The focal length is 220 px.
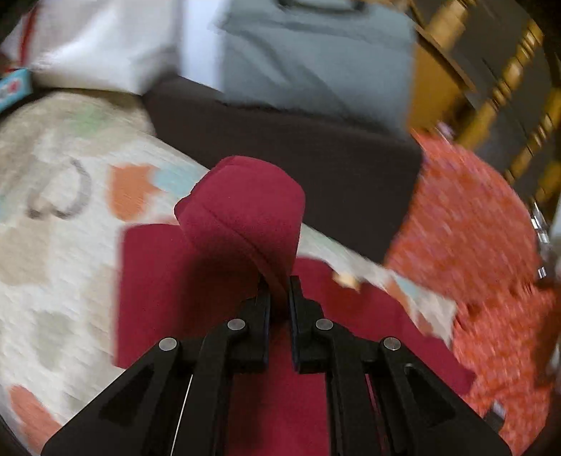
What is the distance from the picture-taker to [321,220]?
1.413 feet

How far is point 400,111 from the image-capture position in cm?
31.6

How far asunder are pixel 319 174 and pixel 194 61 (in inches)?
15.25

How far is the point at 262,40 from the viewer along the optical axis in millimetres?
268

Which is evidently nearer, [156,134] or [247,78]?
[247,78]

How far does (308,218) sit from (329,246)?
0.068m

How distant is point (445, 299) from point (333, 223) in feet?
1.646

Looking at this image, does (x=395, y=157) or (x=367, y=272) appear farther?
(x=367, y=272)

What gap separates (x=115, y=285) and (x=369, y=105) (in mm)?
454

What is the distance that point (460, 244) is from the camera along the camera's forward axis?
39.4 cm

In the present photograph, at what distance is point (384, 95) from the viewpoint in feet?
0.991

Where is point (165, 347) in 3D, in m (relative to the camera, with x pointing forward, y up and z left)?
(0.062, -0.042, 0.041)

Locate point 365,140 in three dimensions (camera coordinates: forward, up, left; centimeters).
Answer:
(33.1, 14.6, -14.2)

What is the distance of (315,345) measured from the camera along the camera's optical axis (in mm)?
73

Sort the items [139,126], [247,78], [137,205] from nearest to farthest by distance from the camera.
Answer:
[137,205], [247,78], [139,126]

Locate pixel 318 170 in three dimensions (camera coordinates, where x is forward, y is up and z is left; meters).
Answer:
(0.375, 0.100, -0.067)

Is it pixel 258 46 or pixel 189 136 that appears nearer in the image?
pixel 258 46

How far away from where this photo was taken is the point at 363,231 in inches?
17.11

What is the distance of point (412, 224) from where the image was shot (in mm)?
399

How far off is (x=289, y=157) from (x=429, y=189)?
268 mm

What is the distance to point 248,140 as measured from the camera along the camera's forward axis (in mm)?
362

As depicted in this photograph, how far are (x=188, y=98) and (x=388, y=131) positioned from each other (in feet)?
1.211

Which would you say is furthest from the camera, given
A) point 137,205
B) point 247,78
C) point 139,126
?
point 139,126
